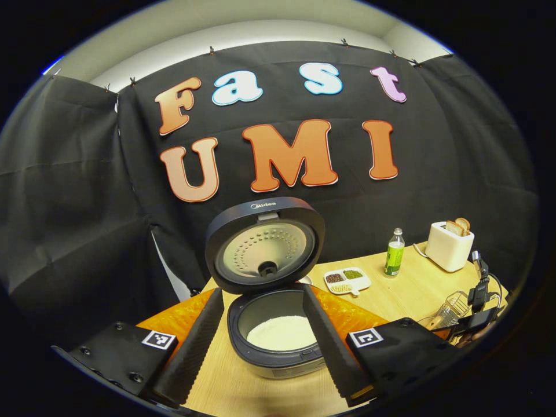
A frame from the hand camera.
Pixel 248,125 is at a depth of 0.70 m.
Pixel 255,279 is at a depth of 0.40 m.
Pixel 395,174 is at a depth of 0.70 m.
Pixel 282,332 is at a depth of 0.34 m.
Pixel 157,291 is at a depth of 0.83 m.
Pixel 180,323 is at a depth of 0.08 m.
